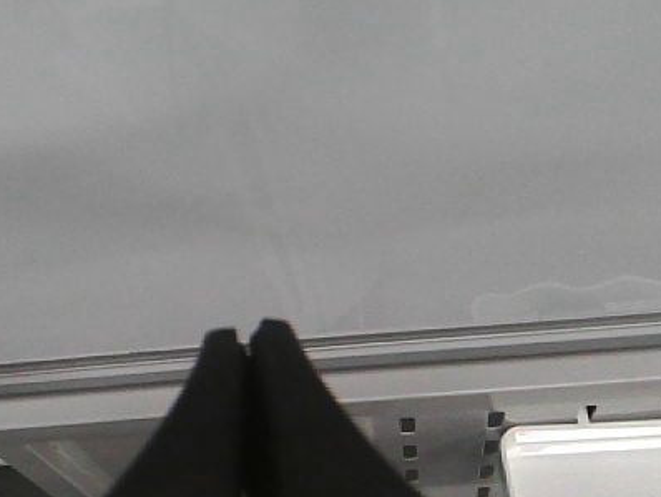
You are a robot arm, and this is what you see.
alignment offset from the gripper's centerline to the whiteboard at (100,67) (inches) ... 1.5 left, then 0.8 up
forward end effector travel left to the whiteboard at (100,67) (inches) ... 4.3
